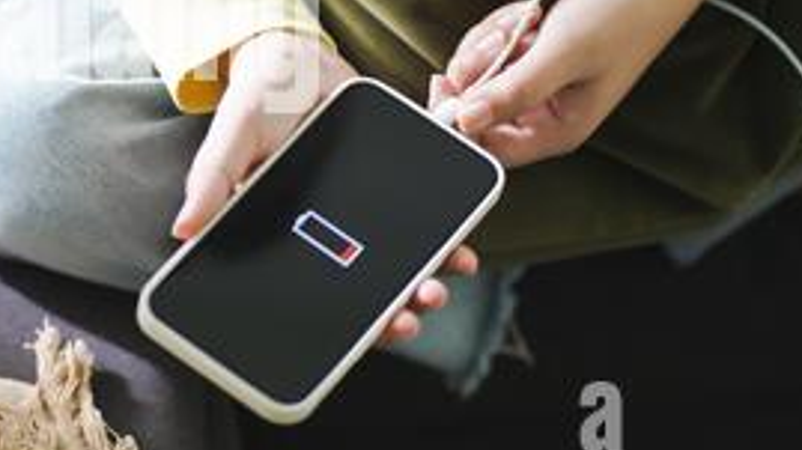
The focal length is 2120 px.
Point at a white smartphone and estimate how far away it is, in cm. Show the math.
Position in the image: (320, 251)
Edge pixels: (192, 368), (448, 129)
Apparent size = sqrt((448 - 192)^2 + (368 - 129)^2) = 350 px
Real size ≈ 14.5 cm
Depth = focal length * real size / apparent size = 2120 * 14.5 / 350 = 87.8 cm
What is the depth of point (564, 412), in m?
1.16
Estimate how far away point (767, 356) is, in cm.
117.8
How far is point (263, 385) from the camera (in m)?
0.85
